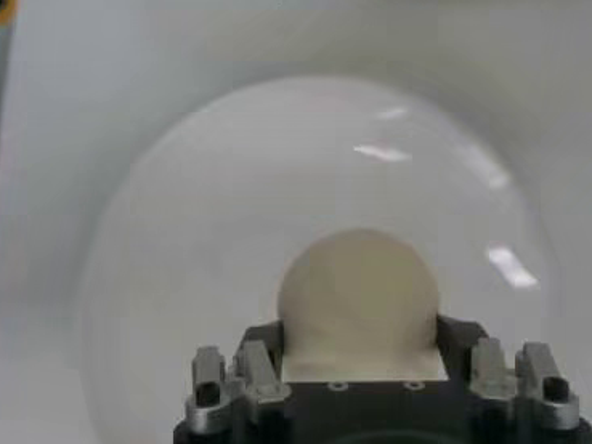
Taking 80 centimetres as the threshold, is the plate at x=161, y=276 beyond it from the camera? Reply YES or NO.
NO

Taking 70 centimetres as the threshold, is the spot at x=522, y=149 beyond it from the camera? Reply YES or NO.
NO

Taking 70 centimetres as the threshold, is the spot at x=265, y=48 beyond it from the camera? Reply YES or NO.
NO

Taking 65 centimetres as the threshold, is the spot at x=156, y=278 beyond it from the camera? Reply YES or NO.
NO

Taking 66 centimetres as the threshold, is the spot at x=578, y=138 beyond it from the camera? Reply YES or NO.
NO

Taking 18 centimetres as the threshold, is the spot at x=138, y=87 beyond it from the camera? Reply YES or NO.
YES

